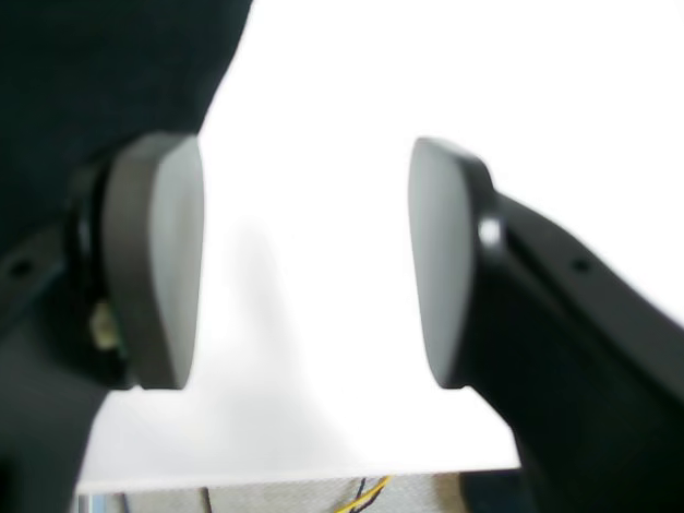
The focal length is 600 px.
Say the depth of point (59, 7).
It's 19.3 cm away.

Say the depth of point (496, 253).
It's 8.2 cm away.

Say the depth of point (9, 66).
It's 19.1 cm away.

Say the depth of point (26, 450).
It's 7.4 cm away.

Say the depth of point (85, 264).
It's 7.9 cm away.

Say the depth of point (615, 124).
It's 21.8 cm away.

